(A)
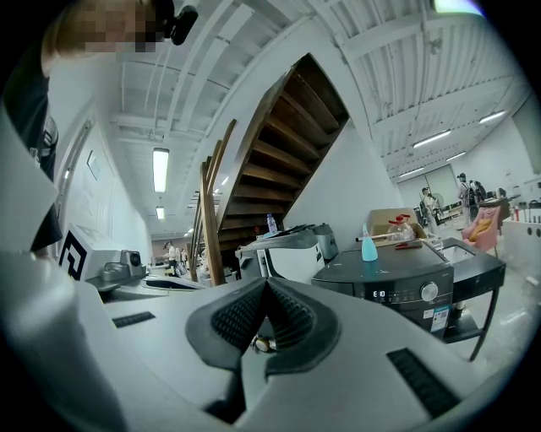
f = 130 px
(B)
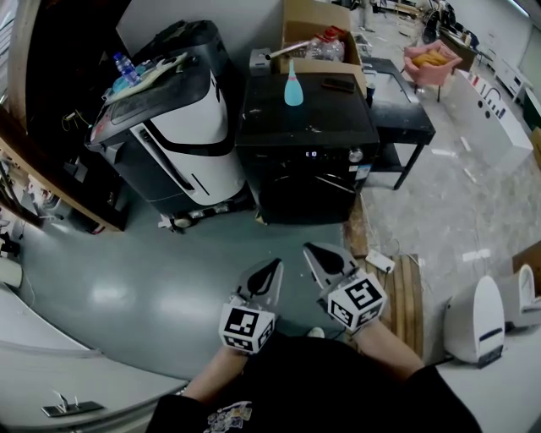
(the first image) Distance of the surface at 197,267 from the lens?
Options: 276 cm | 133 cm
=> 276 cm
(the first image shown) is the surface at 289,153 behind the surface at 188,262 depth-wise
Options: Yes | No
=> No
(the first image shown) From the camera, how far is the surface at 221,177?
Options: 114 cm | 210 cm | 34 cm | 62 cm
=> 210 cm
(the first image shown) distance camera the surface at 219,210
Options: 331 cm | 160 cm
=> 160 cm
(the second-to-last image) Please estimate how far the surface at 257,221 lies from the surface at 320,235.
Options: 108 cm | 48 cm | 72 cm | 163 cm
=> 108 cm
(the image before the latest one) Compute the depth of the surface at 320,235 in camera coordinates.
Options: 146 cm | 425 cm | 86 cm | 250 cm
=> 146 cm
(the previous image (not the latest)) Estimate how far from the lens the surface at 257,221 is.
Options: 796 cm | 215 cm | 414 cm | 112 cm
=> 215 cm
